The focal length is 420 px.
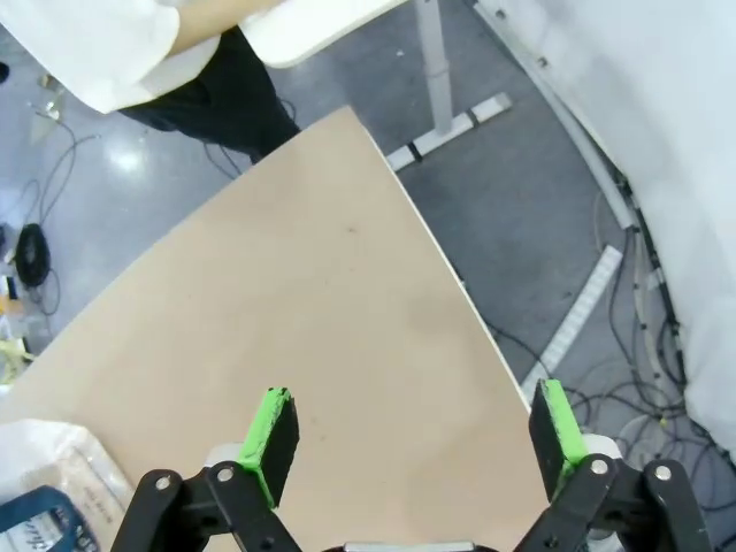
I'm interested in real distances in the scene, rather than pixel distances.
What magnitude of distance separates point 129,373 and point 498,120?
1.228 m

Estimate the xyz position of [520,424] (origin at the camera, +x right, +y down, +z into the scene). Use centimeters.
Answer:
(15.2, 14.7, 40.2)

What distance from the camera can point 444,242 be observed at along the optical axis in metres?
1.252

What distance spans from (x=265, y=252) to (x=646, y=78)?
862mm

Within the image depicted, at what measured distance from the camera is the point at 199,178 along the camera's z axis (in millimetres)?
1443

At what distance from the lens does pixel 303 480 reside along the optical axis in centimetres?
44.6

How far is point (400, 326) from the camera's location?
0.429 meters

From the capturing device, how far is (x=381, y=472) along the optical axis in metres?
0.429

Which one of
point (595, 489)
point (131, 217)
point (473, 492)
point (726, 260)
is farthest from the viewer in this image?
point (131, 217)

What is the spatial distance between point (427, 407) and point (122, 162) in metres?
1.735

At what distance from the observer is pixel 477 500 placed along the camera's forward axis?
0.406m

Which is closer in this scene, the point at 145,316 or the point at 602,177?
the point at 145,316

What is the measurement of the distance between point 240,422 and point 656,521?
1.531 feet

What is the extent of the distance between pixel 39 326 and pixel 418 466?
2132 mm

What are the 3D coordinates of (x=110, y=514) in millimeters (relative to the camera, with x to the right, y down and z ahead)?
(-423, 371, 504)

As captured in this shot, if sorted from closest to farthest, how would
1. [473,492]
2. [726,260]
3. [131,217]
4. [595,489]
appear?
[595,489]
[473,492]
[726,260]
[131,217]

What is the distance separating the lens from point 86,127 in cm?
162.0

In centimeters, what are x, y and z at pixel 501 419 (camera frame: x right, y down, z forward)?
(13.3, 14.0, 40.6)

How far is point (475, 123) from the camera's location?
48.76 inches

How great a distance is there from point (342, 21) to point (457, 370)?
0.430 metres

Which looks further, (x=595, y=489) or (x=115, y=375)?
(x=115, y=375)

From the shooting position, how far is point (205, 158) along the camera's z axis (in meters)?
1.443

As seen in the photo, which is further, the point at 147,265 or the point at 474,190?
the point at 474,190
